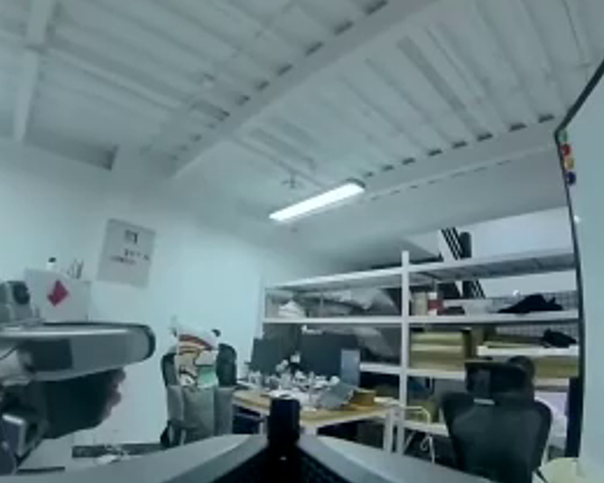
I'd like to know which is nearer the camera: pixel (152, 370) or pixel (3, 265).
Pixel (3, 265).
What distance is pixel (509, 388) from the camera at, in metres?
About 1.25 m.
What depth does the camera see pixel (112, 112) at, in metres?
About 2.59 m.
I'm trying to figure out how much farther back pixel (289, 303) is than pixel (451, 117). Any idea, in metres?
About 1.47 m.
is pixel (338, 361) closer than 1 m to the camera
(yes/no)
No.
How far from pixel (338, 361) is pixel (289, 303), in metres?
About 1.43 m.
